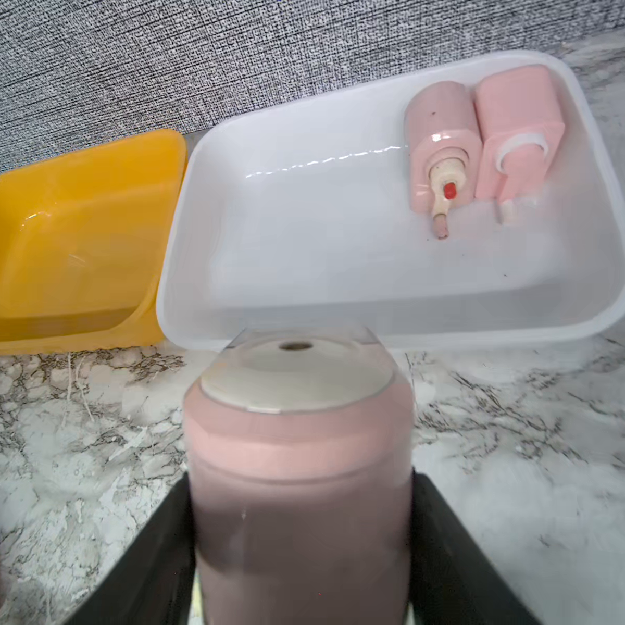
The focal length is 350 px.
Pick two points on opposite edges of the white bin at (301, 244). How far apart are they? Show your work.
Physical size ≈ 35.8 cm
Edge pixels: (172, 228), (619, 188)
Apparent size = sqrt((619 - 172)^2 + (228 - 188)^2) = 449 px
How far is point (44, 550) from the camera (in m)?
0.335
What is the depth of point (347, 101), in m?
0.348
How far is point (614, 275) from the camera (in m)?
0.225
